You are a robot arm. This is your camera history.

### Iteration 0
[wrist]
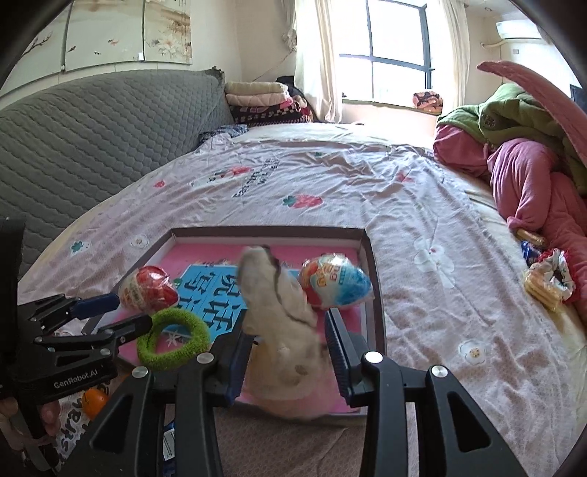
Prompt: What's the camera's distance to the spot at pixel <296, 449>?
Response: Maybe 11.5 cm.

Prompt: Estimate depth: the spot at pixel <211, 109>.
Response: The spot at pixel <211, 109> sits about 121.9 cm away.


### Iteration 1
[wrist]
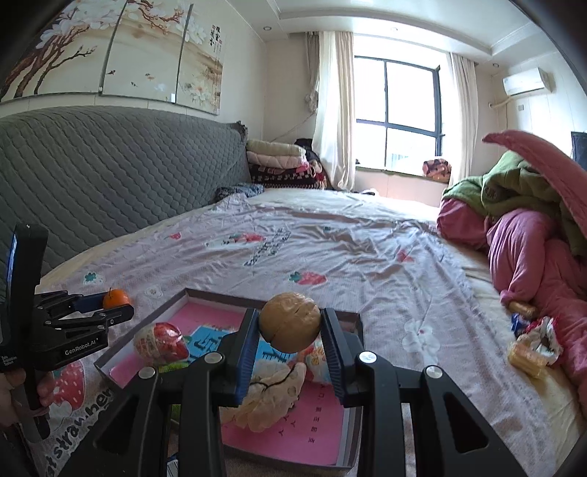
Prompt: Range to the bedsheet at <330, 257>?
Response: I'd say 55.1 cm.

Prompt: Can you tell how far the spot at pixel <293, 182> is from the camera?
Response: Roughly 186.2 cm from the viewpoint.

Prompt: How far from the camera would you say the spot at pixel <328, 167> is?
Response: Roughly 240.7 cm from the viewpoint.


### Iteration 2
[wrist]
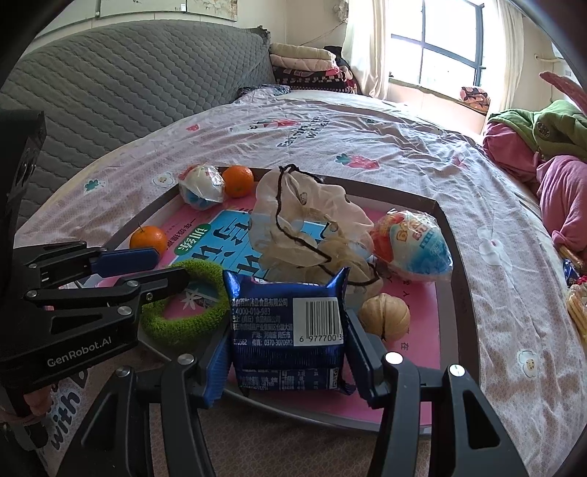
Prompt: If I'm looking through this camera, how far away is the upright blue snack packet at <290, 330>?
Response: I'd say 9.4 cm.

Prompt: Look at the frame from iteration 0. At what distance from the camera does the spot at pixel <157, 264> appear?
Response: It's roughly 29.7 cm from the lens.

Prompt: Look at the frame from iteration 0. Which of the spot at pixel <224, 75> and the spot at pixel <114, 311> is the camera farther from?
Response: I think the spot at pixel <224, 75>.

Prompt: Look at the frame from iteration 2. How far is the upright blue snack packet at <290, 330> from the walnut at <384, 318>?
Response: Looks like 5.2 cm.

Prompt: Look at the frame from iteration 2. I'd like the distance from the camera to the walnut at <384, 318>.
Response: 11.0 cm.

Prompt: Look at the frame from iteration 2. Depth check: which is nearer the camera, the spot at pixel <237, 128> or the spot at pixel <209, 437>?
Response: It's the spot at pixel <209, 437>.

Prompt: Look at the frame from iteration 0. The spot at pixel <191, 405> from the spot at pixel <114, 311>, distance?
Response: About 25.3 cm apart.

